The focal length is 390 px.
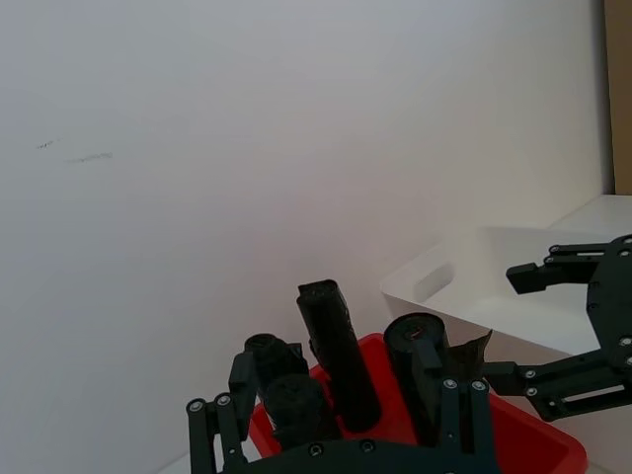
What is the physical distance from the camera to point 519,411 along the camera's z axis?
11.80 inches

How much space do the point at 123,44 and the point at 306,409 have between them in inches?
14.71

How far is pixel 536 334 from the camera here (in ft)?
1.540

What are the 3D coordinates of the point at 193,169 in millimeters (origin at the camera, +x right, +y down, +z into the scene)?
(-136, -68, 425)

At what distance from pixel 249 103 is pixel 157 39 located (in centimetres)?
11.1

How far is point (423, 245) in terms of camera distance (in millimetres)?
594

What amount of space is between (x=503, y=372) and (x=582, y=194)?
737mm

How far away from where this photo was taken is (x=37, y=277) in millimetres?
371

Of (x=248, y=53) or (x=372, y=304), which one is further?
(x=372, y=304)

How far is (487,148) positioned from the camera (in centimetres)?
63.2

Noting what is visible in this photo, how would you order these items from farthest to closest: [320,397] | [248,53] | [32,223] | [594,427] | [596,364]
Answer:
[248,53] → [32,223] → [594,427] → [320,397] → [596,364]

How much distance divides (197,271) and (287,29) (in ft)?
0.982

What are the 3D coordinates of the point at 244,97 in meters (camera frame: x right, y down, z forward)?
(-0.083, -0.152, 0.440)

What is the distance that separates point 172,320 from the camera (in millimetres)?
434

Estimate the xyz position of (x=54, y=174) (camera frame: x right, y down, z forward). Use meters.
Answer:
(-0.250, -0.054, 0.367)

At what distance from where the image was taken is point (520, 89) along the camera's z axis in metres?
0.651

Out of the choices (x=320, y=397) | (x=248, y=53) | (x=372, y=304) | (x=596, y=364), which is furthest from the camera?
(x=372, y=304)

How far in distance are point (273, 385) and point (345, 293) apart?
0.284m

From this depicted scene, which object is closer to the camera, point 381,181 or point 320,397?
point 320,397

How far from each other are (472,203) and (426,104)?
0.183 m

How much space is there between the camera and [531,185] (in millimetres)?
697

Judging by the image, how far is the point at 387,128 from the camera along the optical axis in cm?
53.5

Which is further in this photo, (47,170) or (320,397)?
(47,170)
